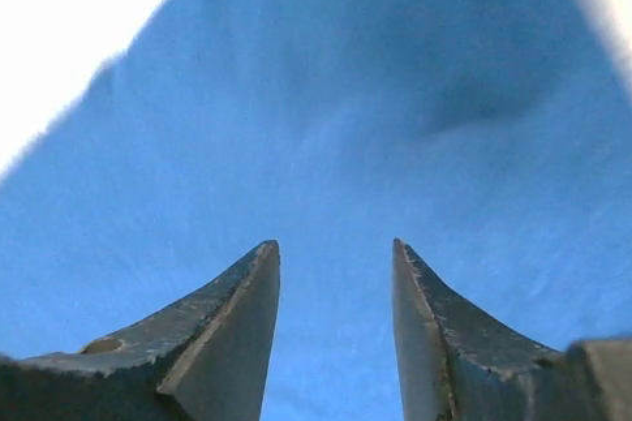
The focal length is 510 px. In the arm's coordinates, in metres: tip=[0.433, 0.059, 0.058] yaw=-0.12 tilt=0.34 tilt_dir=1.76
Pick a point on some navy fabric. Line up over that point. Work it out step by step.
Navy fabric: at (374, 67)
Where the gripper would land: (352, 177)
Error right in the image ~ 0.007 m
Error up in the image ~ 0.041 m
Image right, in the arm's axes = (cos(yaw), sin(yaw)) = (cos(-0.12), sin(-0.12)) = (0.993, -0.120)
Image up, in the arm's axes = (-sin(yaw), cos(yaw)) = (0.120, 0.993)
Move = error right * image right + error up * image up = 0.007 * (0.993, -0.120) + 0.041 * (0.120, 0.993) = (0.012, 0.040) m
Goal = tip + move = (0.433, 0.059) + (0.012, 0.040) = (0.445, 0.099) m
Distance to move = sqrt(0.012**2 + 0.040**2) = 0.042 m
Already lined up (within 0.02 m)? 0.042 >= 0.02, so no
